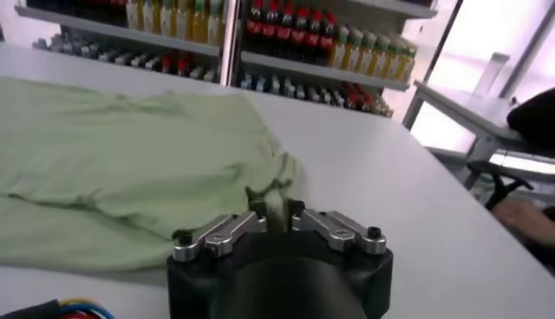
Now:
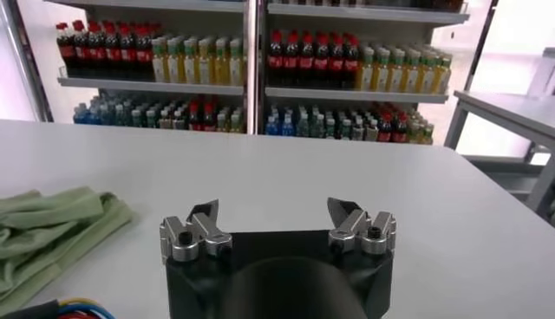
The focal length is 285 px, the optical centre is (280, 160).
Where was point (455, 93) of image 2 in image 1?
[415, 82]
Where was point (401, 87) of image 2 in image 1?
[369, 71]
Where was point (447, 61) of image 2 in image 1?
[412, 53]
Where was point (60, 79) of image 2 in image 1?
[17, 7]
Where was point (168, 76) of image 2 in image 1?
[142, 25]
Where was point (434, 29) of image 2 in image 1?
[406, 21]
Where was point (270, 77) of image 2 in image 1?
[247, 42]
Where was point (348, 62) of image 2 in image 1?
[323, 39]
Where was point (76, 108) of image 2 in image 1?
[35, 44]
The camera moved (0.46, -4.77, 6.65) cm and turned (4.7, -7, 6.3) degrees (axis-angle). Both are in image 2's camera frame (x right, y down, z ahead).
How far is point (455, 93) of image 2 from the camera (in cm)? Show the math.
In image 1: (415, 82)
Lens distortion: small
Corrected for the turn = (415, 82) rotated by (-4.7, 7, -6.3) degrees = (448, 86)
Shift in x = 448 - 455 = -7 px, too small to triangulate
Depth ≈ 117.6 cm
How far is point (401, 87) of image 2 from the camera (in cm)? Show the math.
In image 1: (369, 71)
Lens distortion: small
Corrected for the turn = (369, 71) rotated by (-4.7, 7, -6.3) degrees = (397, 81)
Shift in y = 81 - 87 = -6 px, too small to triangulate
Depth ≈ 134.7 cm
